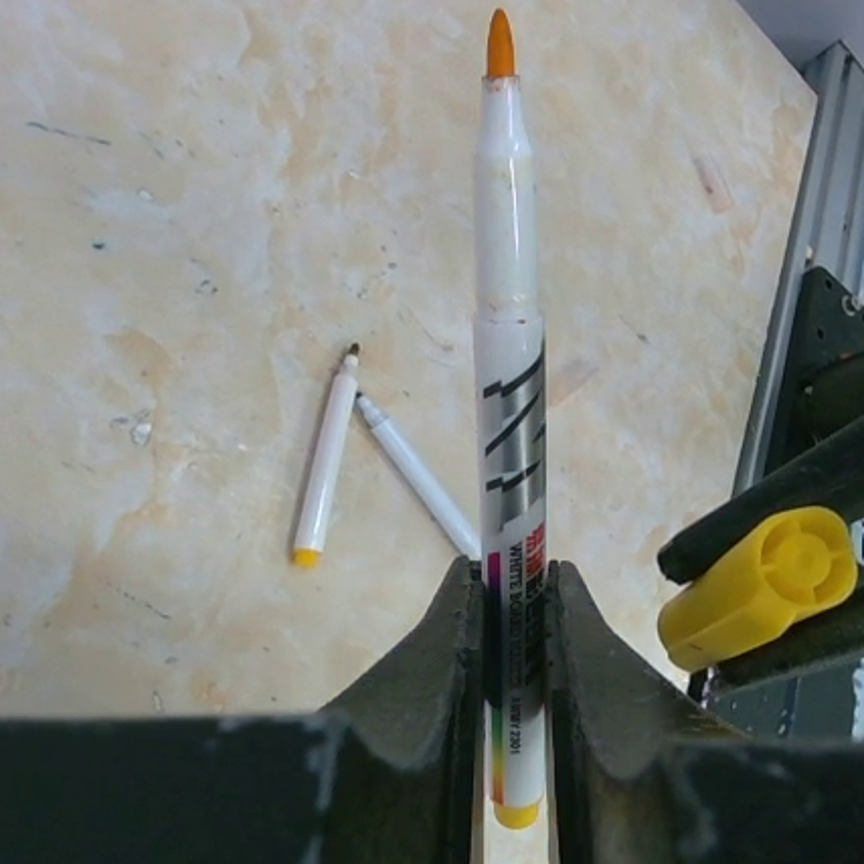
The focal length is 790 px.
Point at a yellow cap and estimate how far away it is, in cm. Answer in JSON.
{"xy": [792, 569], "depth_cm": 8.9}
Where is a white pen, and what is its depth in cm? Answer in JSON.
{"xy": [310, 539], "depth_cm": 27.4}
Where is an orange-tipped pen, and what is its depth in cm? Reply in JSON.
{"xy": [498, 33], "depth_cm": 9.2}
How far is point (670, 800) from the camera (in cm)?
3.9
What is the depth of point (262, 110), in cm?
30.3
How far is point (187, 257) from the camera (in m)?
0.275
